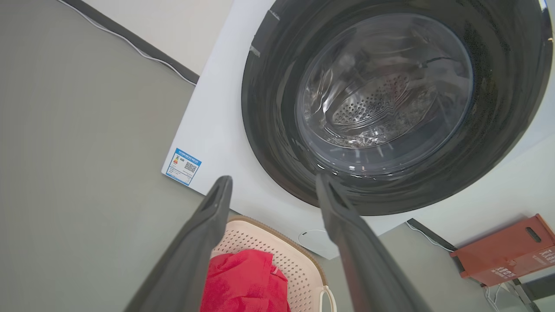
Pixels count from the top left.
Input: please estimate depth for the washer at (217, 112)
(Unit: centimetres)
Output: Approximately 46.3 cm
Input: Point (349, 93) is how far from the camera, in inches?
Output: Approximately 17.3 in
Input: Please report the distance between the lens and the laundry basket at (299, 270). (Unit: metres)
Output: Approximately 0.556 m
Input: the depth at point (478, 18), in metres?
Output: Approximately 0.292 m
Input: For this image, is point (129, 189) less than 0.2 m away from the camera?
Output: No
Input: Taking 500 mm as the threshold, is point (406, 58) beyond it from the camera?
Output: No
